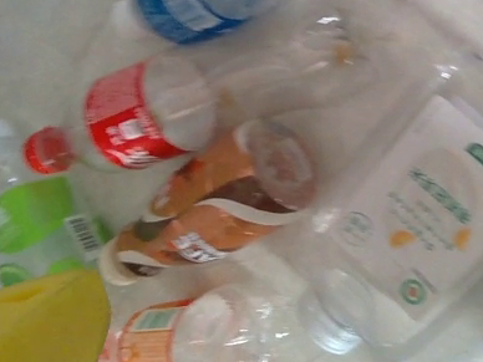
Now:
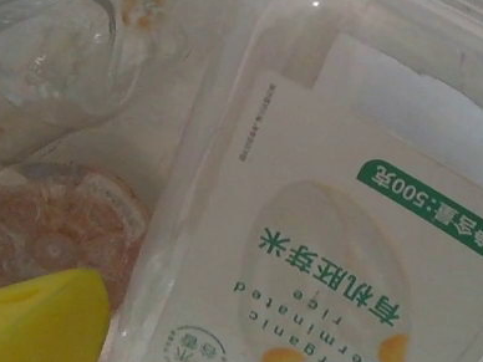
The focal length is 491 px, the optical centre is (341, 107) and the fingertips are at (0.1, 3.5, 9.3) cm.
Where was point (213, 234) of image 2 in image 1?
[388, 166]
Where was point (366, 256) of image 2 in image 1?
[461, 188]
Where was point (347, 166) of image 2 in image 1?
[462, 144]
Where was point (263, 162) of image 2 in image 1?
[424, 135]
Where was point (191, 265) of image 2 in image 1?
[370, 180]
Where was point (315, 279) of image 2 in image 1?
[431, 196]
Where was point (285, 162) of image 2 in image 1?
[435, 137]
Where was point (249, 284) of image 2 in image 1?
[397, 194]
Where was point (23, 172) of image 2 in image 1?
[265, 125]
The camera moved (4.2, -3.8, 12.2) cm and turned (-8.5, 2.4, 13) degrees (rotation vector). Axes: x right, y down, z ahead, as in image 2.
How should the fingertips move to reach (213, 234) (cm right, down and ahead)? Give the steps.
In image 1: (388, 166)
Lens distortion: small
Corrected for the turn = (388, 166) rotated by (8.5, -2.4, -13) degrees = (371, 84)
Shift in x = 371 - 213 = 158 px
Pixels from centre = 371 - 341 = 30 px
Depth = (focal length * move right - pixels from centre * move ahead) / shift = (491 * 4.2 - 30 * 12.2) / 158 = (2062.2 - 366) / 158 = 1696.2 / 158 = 10.7 cm
Right of the camera = (x - centre x) * depth / focal length = (213 - 341) * 10.7 / 491 = -2.8 cm
Down from the camera = (y - centre y) * depth / focal length = (234 - 107) * 10.7 / 491 = 2.8 cm
Offset = (right, down, depth) - fingertips = (-2.8, 2.8, 10.7) - (0.1, 3.5, 9.3) = (-2.9, -0.7, 1.4) cm
Is that point where the fingertips would close? no
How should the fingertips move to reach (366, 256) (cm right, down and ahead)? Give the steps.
In image 1: (461, 188)
Lens distortion: small
Corrected for the turn = (461, 188) rotated by (8.5, -2.4, -13) degrees = (445, 89)
Shift in y = 89 - 256 = -167 px
Pixels from centre = 89 - 107 = -18 px
Depth = (focal length * move down - pixels from centre * move ahead) / shift = (491 * (-3.8) - (-18) * 12.2) / (-167) = (-1865.8 - (-219.6)) / (-167) = -1646.2 / (-167) = 9.9 cm
Right of the camera = (x - centre x) * depth / focal length = (366 - 341) * 9.9 / 491 = 0.5 cm
Down from the camera = (y - centre y) * depth / focal length = (256 - 107) * 9.9 / 491 = 3.0 cm
Offset = (right, down, depth) - fingertips = (0.5, 3.0, 9.9) - (0.1, 3.5, 9.3) = (0.4, -0.5, 0.6) cm
Is that point where the fingertips would close? maybe
